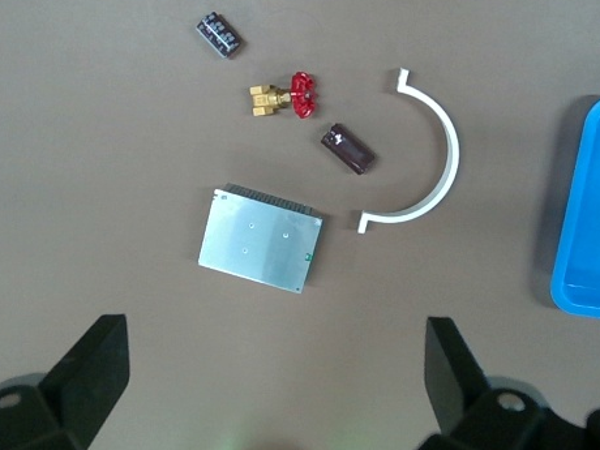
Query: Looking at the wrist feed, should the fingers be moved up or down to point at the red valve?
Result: Up.
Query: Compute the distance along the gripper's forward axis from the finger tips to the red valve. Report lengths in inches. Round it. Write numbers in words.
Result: Sixteen inches.
